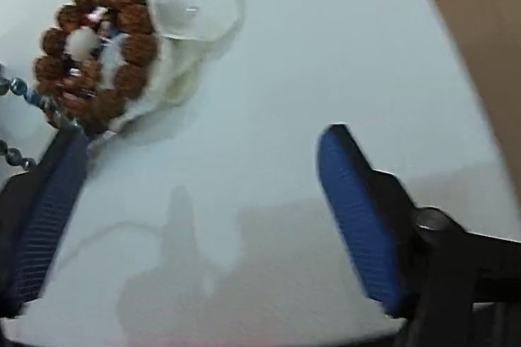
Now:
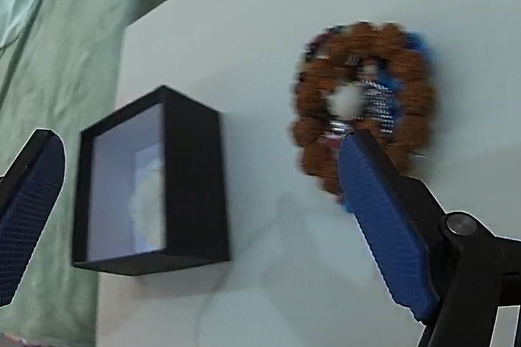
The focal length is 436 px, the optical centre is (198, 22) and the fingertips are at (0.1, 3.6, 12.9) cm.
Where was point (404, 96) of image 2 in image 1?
[124, 45]
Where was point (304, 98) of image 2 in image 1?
[49, 38]
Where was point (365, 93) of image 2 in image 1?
[95, 38]
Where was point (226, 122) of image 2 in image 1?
[4, 74]
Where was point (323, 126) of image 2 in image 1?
[59, 65]
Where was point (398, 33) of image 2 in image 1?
out of view
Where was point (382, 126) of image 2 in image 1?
[101, 69]
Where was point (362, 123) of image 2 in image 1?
[86, 64]
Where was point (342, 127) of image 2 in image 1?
[76, 68]
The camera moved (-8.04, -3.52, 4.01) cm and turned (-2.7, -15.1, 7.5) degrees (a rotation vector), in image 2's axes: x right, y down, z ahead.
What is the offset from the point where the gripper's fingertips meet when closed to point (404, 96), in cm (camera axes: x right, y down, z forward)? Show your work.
Same point in image 1: (124, 45)
Lens distortion: too large to triangulate
Depth ≈ 19.7 cm
Right of the camera ≈ 10.2 cm
Down from the camera ≈ 3.7 cm
Offset = (right, down, depth) - fingertips = (10.2, 3.7, 19.7) - (0.1, 3.6, 12.9) = (10.1, 0.1, 6.8) cm
Between the fingers? no
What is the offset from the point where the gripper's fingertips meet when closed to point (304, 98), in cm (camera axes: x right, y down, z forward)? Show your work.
Same point in image 1: (49, 38)
Lens distortion: too large to triangulate
Depth ≈ 23.8 cm
Right of the camera ≈ 6.0 cm
Down from the camera ≈ 4.3 cm
Offset = (right, down, depth) - fingertips = (6.0, 4.3, 23.8) - (0.1, 3.6, 12.9) = (5.9, 0.7, 10.9) cm
Between the fingers? no
